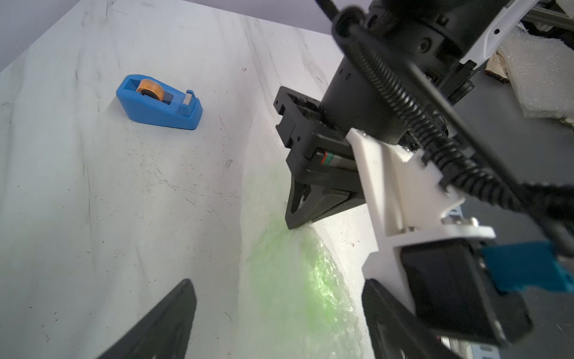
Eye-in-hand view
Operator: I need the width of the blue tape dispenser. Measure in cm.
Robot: 6.6 centimetres
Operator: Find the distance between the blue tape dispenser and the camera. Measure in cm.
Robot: 31.6 centimetres
